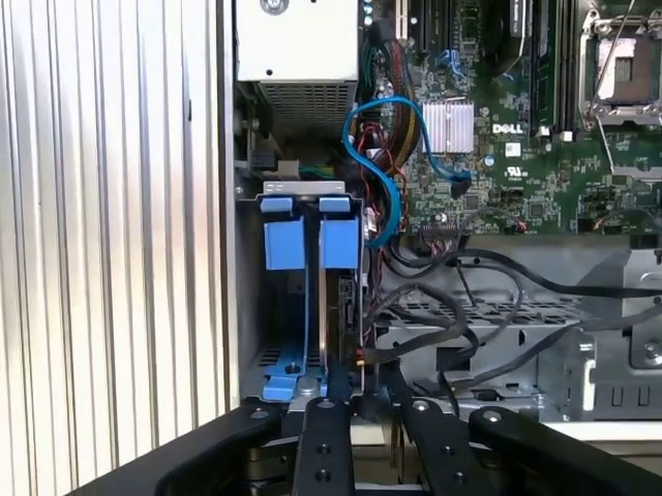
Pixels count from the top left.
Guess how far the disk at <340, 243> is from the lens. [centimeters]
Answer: 22.4cm.
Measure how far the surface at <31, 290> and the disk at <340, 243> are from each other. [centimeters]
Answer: 32.2cm.
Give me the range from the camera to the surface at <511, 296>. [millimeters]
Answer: 376mm.
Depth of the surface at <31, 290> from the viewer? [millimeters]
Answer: 374mm.
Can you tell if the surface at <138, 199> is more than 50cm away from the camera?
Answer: No.
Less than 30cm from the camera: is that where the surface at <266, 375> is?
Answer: Yes.
